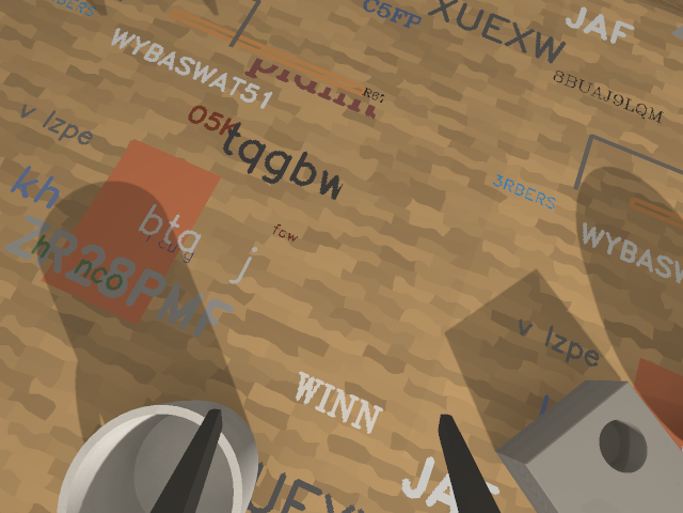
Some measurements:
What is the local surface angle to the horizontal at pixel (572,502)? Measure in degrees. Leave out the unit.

0

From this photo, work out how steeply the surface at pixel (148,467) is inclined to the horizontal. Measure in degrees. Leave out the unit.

0

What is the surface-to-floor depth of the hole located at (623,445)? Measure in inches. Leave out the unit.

0.8

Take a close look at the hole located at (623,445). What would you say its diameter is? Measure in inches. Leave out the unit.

1.0

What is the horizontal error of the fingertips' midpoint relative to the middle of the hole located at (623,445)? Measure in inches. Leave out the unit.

6.2

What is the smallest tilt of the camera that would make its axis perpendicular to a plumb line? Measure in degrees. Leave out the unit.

74

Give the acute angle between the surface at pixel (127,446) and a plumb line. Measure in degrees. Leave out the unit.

2

